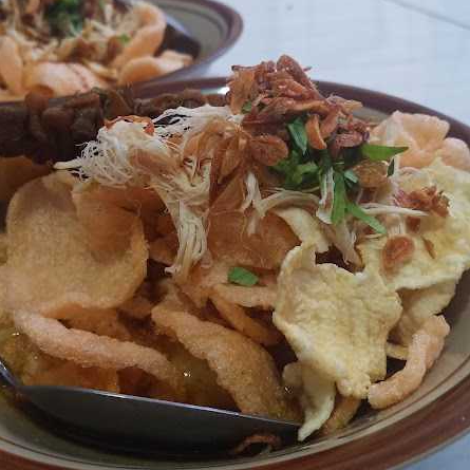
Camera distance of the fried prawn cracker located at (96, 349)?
34 centimetres
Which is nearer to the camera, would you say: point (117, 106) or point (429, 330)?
point (429, 330)
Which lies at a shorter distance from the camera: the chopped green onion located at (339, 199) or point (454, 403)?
point (454, 403)
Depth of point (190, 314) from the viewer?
36 centimetres
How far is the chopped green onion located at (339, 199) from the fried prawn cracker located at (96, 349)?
10 centimetres
